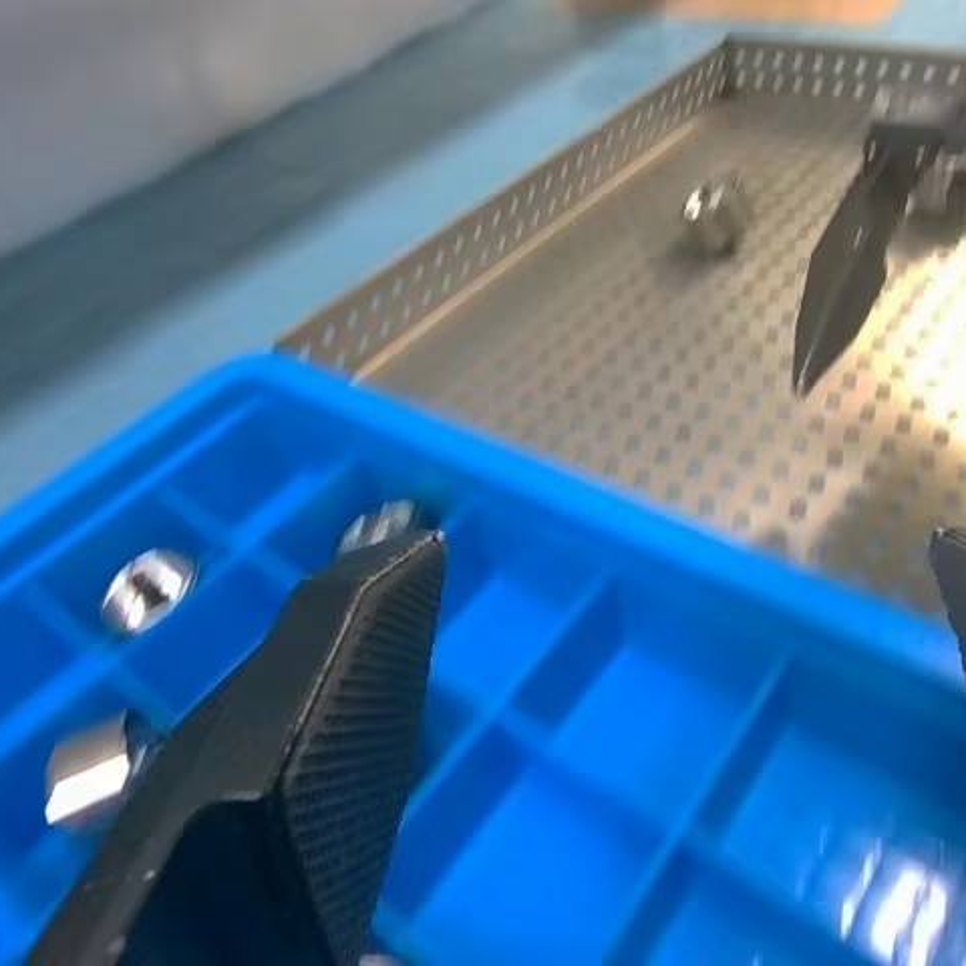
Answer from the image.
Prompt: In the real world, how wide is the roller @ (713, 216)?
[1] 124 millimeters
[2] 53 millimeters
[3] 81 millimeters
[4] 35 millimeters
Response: [4] 35 millimeters

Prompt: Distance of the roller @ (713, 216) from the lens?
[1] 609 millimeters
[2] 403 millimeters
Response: [2] 403 millimeters

